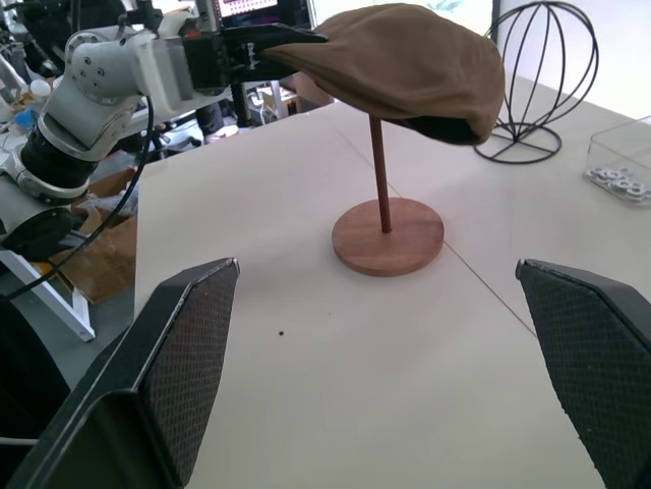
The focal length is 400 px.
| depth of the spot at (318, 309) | 460 millimeters. |
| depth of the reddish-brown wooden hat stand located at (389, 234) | 520 millimeters. |
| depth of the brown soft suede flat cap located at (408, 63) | 341 millimeters. |
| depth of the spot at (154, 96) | 297 millimeters. |
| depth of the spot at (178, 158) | 850 millimeters. |
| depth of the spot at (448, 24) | 348 millimeters. |
